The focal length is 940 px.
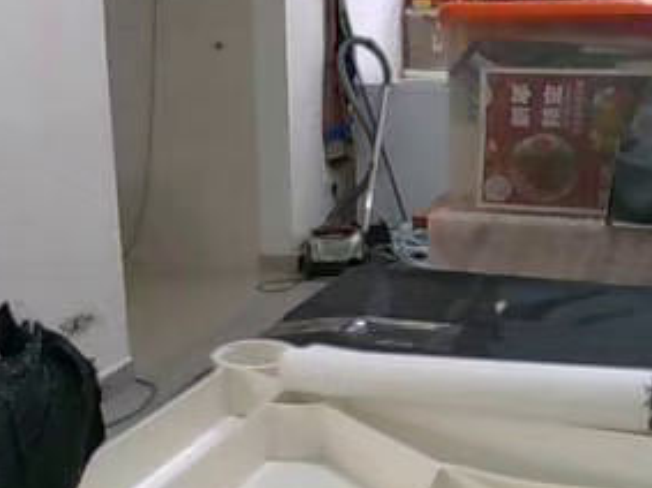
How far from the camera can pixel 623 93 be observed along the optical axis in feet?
3.94

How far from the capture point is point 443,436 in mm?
500

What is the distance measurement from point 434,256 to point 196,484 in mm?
852

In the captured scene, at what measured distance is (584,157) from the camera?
123.6cm

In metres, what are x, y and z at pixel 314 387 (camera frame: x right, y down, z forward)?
(-0.007, 0.083, 0.537)

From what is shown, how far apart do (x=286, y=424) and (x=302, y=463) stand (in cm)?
2.4

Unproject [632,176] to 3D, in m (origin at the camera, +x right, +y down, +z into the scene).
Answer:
(0.388, -0.085, 1.193)

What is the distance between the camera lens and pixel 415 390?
520 mm

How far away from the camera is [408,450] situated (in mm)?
476

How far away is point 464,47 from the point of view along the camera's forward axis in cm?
127.3

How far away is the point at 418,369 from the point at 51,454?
45.3cm

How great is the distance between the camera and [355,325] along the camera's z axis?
780 mm

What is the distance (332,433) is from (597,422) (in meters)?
0.14

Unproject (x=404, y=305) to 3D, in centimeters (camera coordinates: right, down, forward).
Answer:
(7.0, 5.5, 84.4)

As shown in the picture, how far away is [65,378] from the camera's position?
3.77 inches

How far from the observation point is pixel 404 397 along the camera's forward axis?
51.8 centimetres
